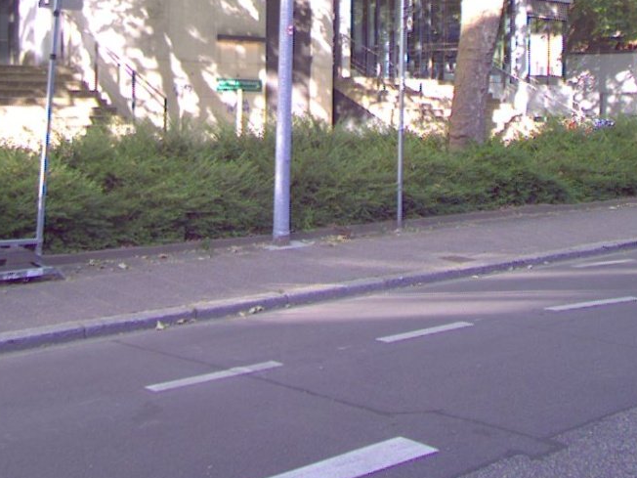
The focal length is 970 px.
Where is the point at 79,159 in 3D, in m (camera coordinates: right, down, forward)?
(-2.60, -0.82, 10.41)

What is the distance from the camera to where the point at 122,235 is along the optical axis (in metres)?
9.61

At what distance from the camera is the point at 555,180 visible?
14.6 m

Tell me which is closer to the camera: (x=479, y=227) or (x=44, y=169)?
(x=44, y=169)

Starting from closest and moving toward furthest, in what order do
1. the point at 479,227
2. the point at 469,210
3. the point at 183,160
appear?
the point at 183,160 → the point at 479,227 → the point at 469,210

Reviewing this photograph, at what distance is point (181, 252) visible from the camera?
9739 millimetres

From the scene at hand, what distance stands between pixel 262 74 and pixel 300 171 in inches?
370

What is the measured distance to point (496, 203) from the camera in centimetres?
1362

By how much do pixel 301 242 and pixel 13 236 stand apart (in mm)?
3204

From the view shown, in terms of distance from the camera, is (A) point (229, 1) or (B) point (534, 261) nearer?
(B) point (534, 261)

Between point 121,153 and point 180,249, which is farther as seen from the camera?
point 121,153

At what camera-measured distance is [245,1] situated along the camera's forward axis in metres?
20.2

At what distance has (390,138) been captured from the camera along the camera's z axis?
1385 cm

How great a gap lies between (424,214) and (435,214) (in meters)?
0.21

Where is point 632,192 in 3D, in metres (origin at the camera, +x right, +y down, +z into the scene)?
(5.15, -0.77, 16.32)

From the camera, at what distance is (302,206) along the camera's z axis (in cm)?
1148

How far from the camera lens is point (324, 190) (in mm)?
11692

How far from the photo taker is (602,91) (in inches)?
1841

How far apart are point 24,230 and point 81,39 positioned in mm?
10614

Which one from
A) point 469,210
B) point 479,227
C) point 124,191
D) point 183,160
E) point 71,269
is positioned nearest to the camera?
point 71,269

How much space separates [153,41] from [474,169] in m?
8.11

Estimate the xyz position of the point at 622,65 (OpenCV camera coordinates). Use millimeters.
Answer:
(14269, -7849, 45868)

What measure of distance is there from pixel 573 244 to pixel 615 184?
4.90m
